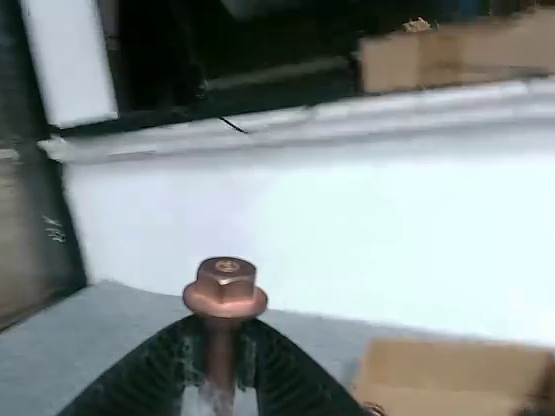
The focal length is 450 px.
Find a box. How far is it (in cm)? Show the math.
Pixel: (503, 49)
Opposite edges: (456, 25), (464, 83)
Size in the image = sqrt((464 - 456)^2 + (83 - 25)^2) = 59 px
True size ≈ 5.0 cm
Depth = focal length * true size / size in the image = 450 * 5.0 / 59 = 38.1 cm
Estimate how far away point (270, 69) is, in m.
0.592
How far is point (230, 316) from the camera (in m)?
0.119
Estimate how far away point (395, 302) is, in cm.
53.9
